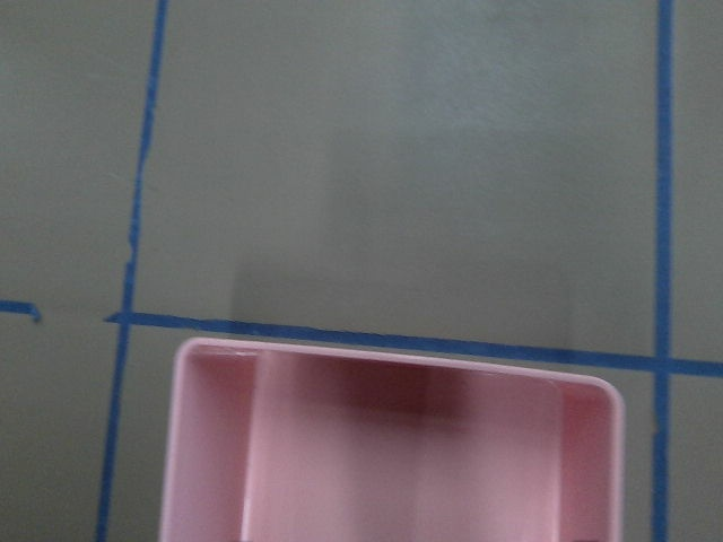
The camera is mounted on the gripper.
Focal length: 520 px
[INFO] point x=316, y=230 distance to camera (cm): 41
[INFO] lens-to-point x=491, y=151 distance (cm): 39
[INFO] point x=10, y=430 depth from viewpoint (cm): 44
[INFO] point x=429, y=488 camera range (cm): 37
